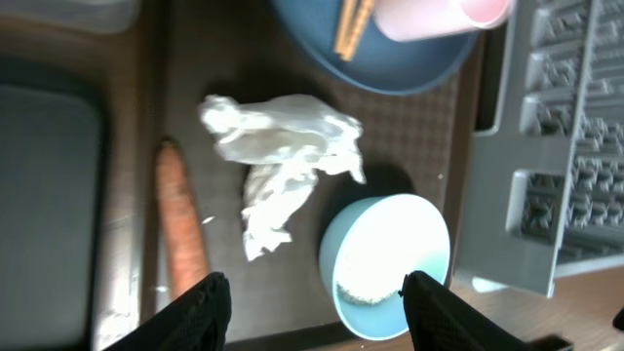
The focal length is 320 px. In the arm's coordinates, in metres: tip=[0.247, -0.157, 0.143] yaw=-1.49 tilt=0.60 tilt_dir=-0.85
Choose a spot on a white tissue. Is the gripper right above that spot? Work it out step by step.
White tissue: at (287, 136)
Where the gripper would land: (212, 202)
Error right in the image: about 0.033 m
Error up in the image: about 0.046 m
Image right, in the arm's axes = (cos(yaw), sin(yaw)) = (cos(-1.49), sin(-1.49)) = (0.081, -0.997)
Image up, in the arm's axes = (-sin(yaw), cos(yaw)) = (0.997, 0.081)
Move = error right * image right + error up * image up = 0.033 * (0.081, -0.997) + 0.046 * (0.997, 0.081) = (0.049, -0.029) m
New position = tip + move = (0.247, -0.157) + (0.049, -0.029) = (0.296, -0.186) m
Distance to move = sqrt(0.049^2 + (-0.029)^2) = 0.057 m
Lined up (within 0.02 m)? 0.057 >= 0.02, so no
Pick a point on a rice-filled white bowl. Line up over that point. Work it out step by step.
Rice-filled white bowl: at (388, 229)
Where the gripper would land: (212, 202)
Error right in the image: about 0.150 m
Error up in the image: about -0.035 m
Image right, in the arm's axes = (cos(yaw), sin(yaw)) = (cos(-1.49), sin(-1.49)) = (0.081, -0.997)
Image up, in the arm's axes = (-sin(yaw), cos(yaw)) = (0.997, 0.081)
Move = error right * image right + error up * image up = 0.150 * (0.081, -0.997) + (-0.035) * (0.997, 0.081) = (-0.023, -0.152) m
New position = tip + move = (0.247, -0.157) + (-0.023, -0.152) = (0.224, -0.309) m
Distance to move = sqrt((-0.023)^2 + (-0.152)^2) = 0.154 m
Already lined up (within 0.02 m)? 0.154 >= 0.02, so no
